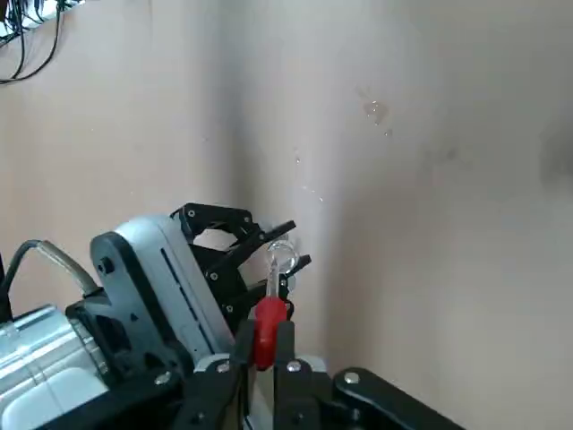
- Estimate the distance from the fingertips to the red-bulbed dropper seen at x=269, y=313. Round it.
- The red-bulbed dropper seen at x=269, y=313 is 1 cm away.
